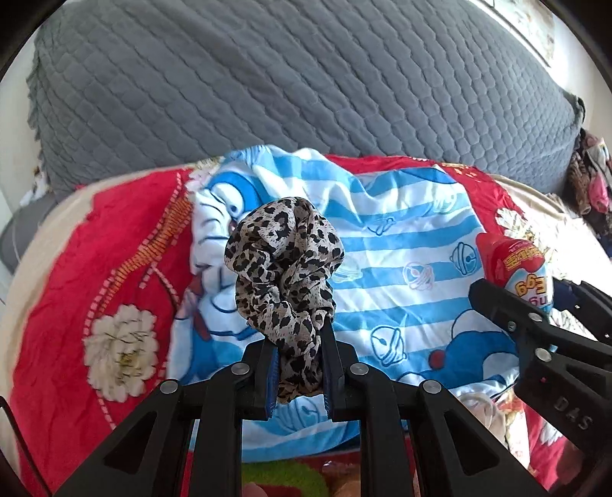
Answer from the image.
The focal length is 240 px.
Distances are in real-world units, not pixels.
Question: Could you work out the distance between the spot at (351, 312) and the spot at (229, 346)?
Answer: 104 mm

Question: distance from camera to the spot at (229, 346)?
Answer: 166 mm

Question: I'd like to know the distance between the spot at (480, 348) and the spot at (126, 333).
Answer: 325 mm

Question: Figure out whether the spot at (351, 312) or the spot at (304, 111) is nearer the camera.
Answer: The spot at (351, 312)

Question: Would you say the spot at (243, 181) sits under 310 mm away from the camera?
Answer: Yes

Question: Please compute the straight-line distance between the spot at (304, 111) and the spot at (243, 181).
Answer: 289 mm

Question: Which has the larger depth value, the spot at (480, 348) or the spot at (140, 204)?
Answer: The spot at (140, 204)

